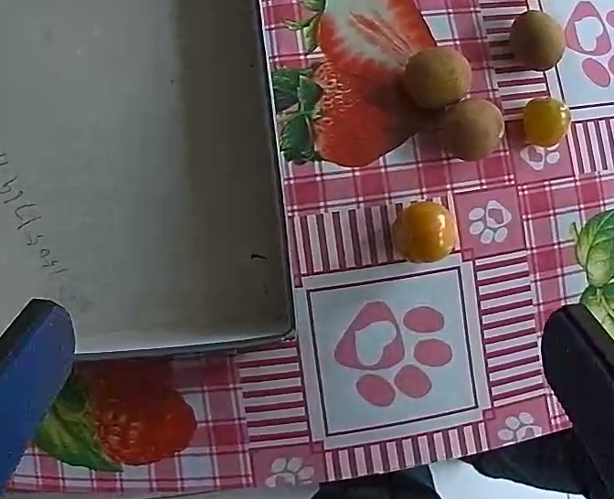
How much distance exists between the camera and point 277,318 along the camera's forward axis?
0.22m

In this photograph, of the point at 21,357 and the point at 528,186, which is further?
the point at 528,186

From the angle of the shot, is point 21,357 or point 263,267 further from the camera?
point 263,267

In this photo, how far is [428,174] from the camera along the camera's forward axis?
229 mm

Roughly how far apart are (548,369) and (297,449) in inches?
5.40

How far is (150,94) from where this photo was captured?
220 mm

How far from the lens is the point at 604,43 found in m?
0.23

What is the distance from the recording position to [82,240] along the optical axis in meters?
0.22

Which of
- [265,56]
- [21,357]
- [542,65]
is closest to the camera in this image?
[21,357]

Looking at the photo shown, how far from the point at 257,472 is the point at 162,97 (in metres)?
0.16

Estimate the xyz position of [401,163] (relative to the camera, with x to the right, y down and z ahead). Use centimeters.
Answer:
(3.9, -3.5, 22.8)

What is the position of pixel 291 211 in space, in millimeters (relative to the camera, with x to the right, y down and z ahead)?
(-6, -15, 227)

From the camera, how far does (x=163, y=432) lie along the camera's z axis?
0.732 feet

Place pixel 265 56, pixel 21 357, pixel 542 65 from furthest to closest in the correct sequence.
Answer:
1. pixel 542 65
2. pixel 265 56
3. pixel 21 357

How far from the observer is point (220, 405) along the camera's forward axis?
225 mm

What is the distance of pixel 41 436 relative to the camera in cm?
22.2

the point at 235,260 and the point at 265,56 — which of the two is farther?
the point at 235,260

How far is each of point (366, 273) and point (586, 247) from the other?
10.0 centimetres

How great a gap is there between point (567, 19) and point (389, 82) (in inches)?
3.79

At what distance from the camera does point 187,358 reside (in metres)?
0.23

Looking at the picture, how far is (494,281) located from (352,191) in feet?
0.24

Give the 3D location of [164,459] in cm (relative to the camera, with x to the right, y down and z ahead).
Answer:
(-5.9, 9.0, 22.2)

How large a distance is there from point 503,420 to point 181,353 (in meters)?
0.14
